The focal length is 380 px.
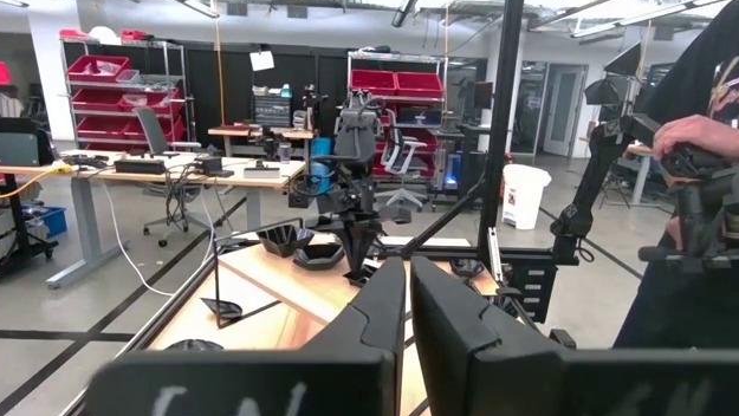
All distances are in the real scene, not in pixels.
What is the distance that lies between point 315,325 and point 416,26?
15.523 feet

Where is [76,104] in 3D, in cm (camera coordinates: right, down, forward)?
(-323.6, -114.2, 423.2)

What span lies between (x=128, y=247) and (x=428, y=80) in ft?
11.535

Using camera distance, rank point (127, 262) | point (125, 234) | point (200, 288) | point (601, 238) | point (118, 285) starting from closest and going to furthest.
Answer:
point (200, 288) < point (118, 285) < point (127, 262) < point (125, 234) < point (601, 238)

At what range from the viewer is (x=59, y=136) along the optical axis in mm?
4680

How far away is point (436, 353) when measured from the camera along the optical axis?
3.15 inches

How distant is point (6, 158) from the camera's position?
2132mm

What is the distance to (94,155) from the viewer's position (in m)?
2.483

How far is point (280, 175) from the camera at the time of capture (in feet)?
7.293

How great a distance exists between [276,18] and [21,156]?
3.274 m

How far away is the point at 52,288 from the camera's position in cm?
240.3

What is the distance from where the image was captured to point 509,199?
11.695ft

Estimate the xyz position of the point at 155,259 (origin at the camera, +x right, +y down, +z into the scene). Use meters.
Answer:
(-1.584, 0.381, 2.837)

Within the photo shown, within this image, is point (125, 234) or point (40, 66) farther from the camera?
point (40, 66)

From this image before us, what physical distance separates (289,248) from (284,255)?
17mm

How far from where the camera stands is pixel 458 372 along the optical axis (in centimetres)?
6.7

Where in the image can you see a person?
(717, 137)

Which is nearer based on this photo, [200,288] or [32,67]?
[200,288]
